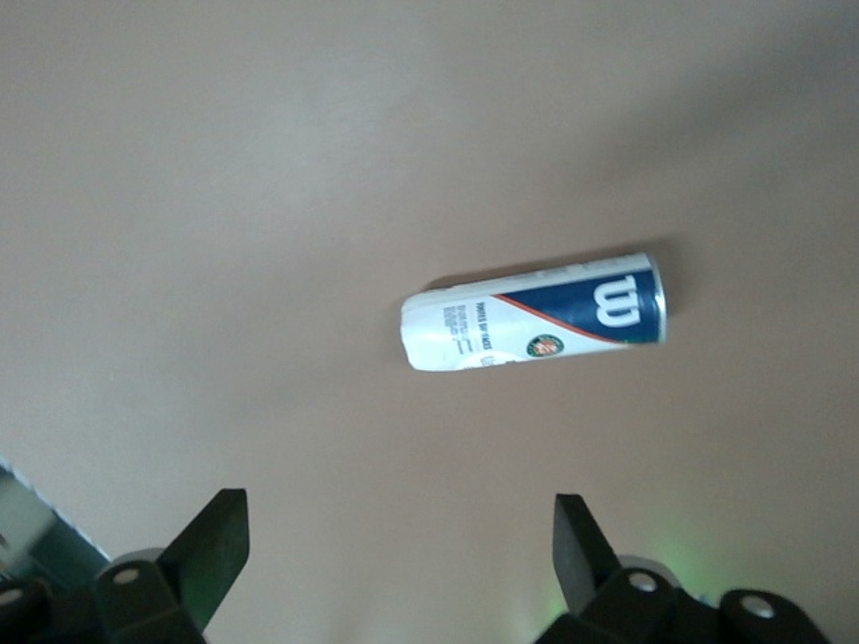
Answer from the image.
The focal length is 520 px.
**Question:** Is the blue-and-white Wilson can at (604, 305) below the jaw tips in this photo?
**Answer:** no

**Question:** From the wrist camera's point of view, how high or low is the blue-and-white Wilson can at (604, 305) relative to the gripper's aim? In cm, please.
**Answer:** 5.9 centimetres up

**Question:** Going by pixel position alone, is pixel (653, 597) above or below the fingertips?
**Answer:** below

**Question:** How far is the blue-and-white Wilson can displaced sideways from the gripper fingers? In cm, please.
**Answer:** 14.0 centimetres right

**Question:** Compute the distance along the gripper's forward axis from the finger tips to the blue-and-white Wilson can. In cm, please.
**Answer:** 23.9 centimetres

